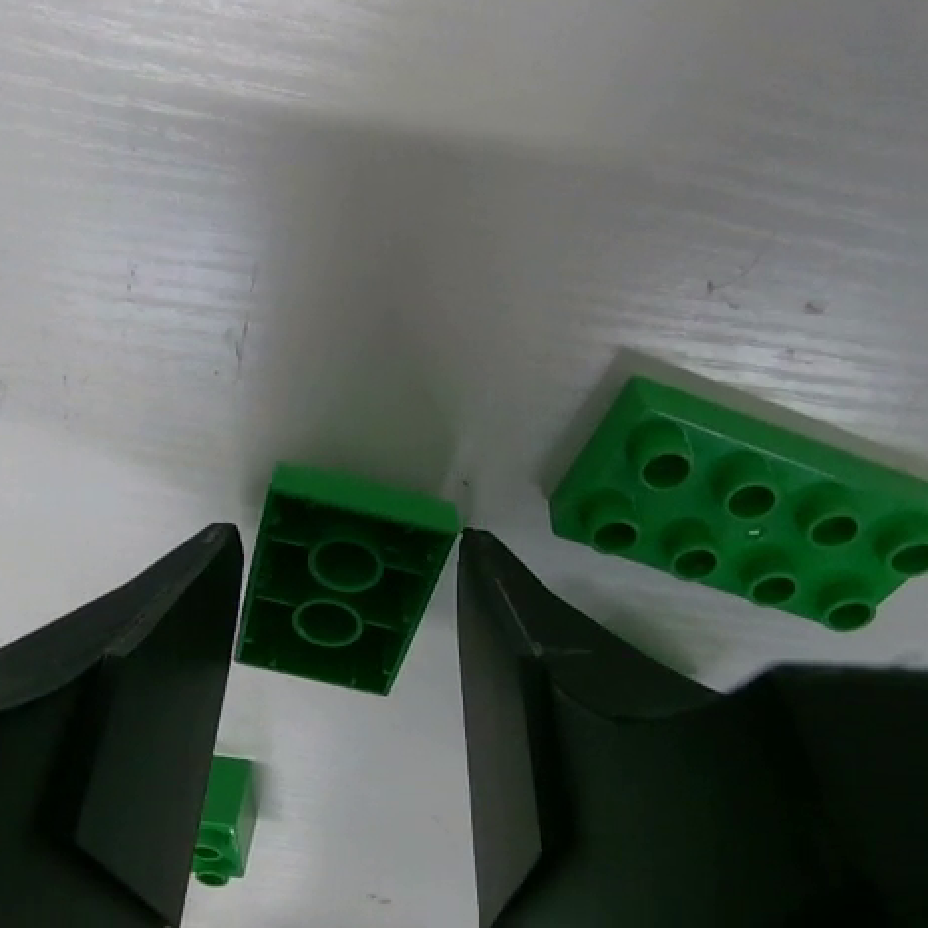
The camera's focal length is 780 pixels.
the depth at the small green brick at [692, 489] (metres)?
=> 0.131
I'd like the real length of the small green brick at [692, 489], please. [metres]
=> 0.062
